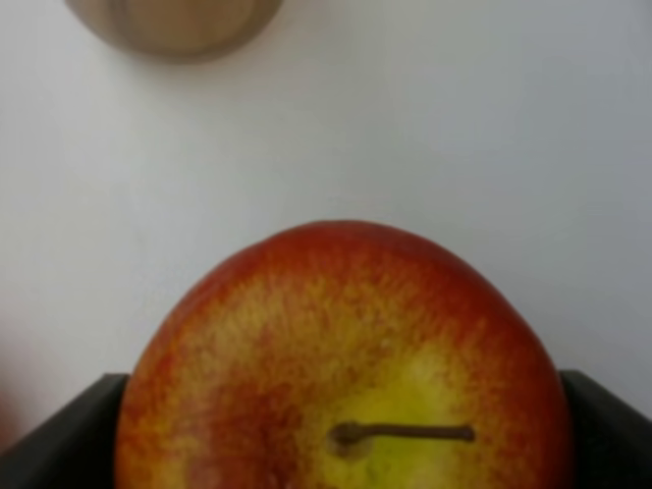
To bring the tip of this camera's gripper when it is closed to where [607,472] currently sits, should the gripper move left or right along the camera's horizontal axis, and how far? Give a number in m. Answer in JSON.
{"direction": "right", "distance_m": 0.040}

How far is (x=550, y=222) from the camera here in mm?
167

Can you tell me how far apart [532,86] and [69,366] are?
0.145 metres

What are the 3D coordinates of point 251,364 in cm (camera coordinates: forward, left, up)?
(9.1, 1.1, -1.7)

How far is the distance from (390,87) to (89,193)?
8.7cm

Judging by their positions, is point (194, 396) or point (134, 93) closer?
point (194, 396)

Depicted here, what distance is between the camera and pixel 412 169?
6.54 inches

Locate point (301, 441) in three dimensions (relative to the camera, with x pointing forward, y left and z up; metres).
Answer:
(0.091, 0.003, -0.029)

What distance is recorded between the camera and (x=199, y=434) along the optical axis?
8.9 cm

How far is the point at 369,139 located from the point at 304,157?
1.8 centimetres

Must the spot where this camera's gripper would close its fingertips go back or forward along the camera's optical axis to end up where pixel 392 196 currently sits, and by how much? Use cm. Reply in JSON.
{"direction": "forward", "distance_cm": 4.6}

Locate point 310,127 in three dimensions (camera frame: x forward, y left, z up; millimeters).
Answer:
(170, 4, 33)

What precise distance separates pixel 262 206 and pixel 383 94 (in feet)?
0.149

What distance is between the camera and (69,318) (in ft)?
0.526

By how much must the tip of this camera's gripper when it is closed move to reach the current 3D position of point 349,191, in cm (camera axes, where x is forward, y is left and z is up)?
(4.7, -0.2, 4.6)

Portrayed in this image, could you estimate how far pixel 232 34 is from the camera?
164 mm

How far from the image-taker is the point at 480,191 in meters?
0.166

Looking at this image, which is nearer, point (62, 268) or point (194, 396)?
point (194, 396)

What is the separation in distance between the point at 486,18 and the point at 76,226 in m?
0.127

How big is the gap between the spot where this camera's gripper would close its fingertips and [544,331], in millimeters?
69

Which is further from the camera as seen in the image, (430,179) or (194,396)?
(430,179)

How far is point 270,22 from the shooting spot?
0.575ft

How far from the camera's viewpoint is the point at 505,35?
0.175m

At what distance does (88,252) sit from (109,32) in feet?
0.188

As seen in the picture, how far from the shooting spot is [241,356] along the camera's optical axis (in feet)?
0.300
